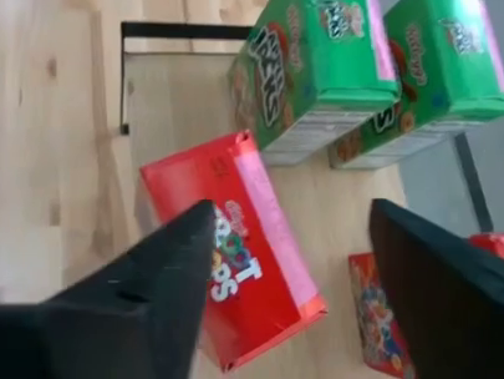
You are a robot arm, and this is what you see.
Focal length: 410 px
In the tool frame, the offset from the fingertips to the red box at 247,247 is 16mm left, 20mm down and 19mm forward.
